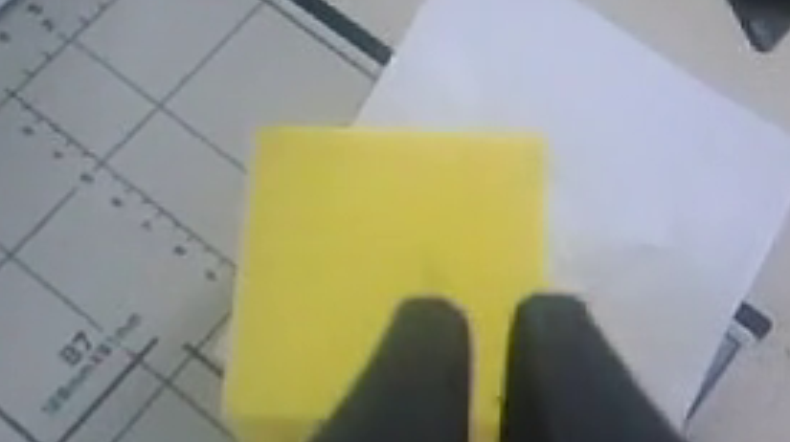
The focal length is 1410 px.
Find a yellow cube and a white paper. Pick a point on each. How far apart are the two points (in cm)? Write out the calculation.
Yellow cube: at (366, 216), depth ≈ 28.3 cm
White paper: at (670, 185), depth ≈ 34.8 cm
Offset in the image plane ≈ 6.9 cm
Depth offset = 34.8 − 28.3 = 6.5 cm
Total distance = √(offset in the image plane² + depth offset²) = √(6.9² + 6.5²) = 9.5 cm
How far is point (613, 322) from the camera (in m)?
0.33
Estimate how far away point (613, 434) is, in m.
0.09
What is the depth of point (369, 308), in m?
0.28
